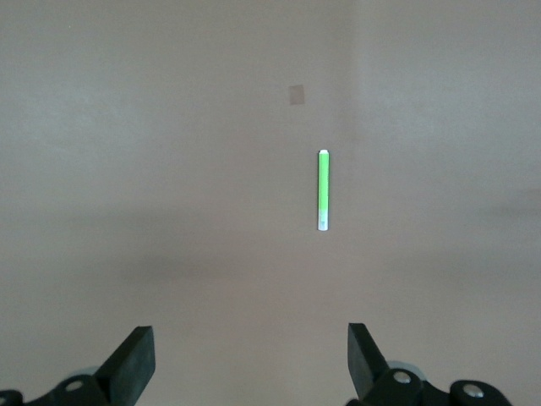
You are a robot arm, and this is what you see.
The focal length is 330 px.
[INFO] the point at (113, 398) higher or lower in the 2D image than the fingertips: Lower
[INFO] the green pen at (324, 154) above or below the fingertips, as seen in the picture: Above
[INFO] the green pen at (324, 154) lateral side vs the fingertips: Right
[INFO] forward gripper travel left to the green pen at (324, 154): 0.378 metres
